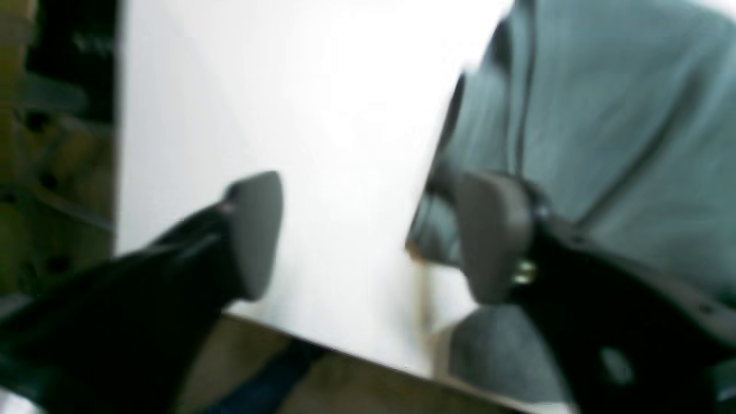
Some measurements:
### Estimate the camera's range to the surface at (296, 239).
183 mm

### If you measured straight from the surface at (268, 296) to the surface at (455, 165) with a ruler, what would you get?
135 mm

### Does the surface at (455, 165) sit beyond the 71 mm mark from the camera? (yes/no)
Yes

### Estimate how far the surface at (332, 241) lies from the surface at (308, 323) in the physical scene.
55 mm

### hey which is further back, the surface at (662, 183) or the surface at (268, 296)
The surface at (268, 296)

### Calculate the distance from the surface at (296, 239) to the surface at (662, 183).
188 mm

